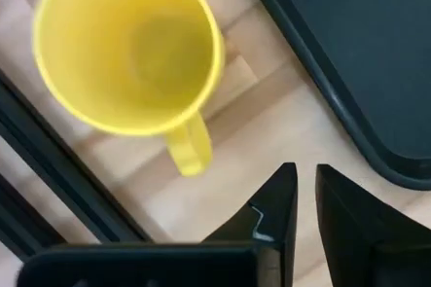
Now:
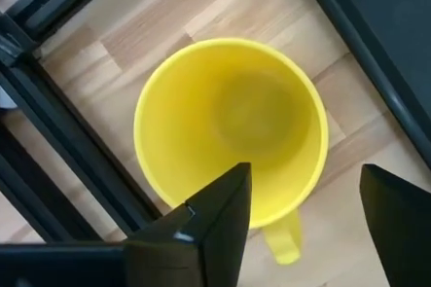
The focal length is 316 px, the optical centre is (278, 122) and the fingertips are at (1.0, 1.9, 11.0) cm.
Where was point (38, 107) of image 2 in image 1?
out of view
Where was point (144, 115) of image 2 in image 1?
[44, 29]
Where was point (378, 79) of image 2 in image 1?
[282, 23]
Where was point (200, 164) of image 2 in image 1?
[123, 102]
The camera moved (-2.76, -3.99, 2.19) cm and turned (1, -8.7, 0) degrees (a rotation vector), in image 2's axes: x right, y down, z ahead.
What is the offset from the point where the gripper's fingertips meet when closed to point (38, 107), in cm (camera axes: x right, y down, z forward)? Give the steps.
In image 1: out of view, so can't triangulate
Depth ≈ 22.7 cm
Right of the camera ≈ -17.5 cm
Down from the camera ≈ -1.1 cm
Offset = (right, down, depth) − fingertips = (-17.5, -1.1, 22.7) − (1.0, 1.9, 11.0) = (-18.5, -3.0, 11.7) cm
If I closed now, would that point be between the fingertips? no
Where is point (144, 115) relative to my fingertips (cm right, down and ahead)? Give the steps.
In image 1: (44, 29)
Lens distortion: small
With the camera's turn undone = (44, 29) rotated by (-1, 8.7, 0) degrees = (112, 43)
Parallax in y = 43 − 115 = -72 px
Pixels from centre = 43 − 122 = -79 px
Depth = (focal length × move down − pixels from centre × move ahead) / parallax = (316 × (-3.99) − (-79) × 2.19) / (-72) = (-1260.84 − (-173.01)) / (-72) = -1087.83 / (-72) = 15.1 cm
Right of the camera = (x − centre x) × depth / focal length = (144 − 278) × 15.1 / 316 = -6.4 cm
Down from the camera = (y − centre y) × depth / focal length = (115 − 122) × 15.1 / 316 = -0.3 cm
Offset = (right, down, depth) − fingertips = (-6.4, -0.3, 15.1) − (1.0, 1.9, 11.0) = (-7.4, -2.2, 4.1) cm
If I closed now, would that point be between the fingertips? no
